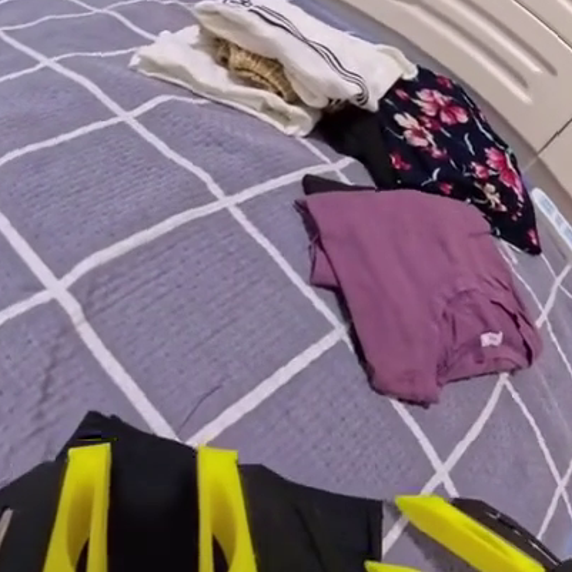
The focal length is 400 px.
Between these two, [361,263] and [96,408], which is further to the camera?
[361,263]

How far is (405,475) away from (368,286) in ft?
0.621

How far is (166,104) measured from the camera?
52.5 cm

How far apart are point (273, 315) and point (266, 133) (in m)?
0.296

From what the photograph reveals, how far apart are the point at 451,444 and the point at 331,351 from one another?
0.566 feet

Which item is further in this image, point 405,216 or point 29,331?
point 405,216

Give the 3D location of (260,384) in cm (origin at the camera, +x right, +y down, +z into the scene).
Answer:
(-2.1, 8.3, 34.2)

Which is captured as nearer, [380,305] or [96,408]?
[96,408]

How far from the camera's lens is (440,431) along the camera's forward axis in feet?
1.358

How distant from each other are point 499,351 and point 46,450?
499 millimetres

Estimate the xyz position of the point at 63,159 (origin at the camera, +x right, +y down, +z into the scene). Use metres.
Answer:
(-0.225, -0.157, 0.405)

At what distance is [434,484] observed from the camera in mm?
376

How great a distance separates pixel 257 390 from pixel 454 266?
30.2cm

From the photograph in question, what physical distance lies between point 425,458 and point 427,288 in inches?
7.02

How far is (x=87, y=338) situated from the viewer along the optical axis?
297mm

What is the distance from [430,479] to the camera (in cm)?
37.5

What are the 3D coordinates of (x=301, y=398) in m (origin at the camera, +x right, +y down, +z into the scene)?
(0.016, 0.097, 0.353)

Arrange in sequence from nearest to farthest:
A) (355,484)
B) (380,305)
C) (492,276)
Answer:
(355,484), (380,305), (492,276)

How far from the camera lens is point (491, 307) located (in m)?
0.498

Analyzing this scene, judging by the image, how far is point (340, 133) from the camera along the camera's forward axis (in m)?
0.625

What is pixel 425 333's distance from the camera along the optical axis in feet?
1.386

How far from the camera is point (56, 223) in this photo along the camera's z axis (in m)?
0.351

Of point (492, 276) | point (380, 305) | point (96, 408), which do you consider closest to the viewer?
point (96, 408)
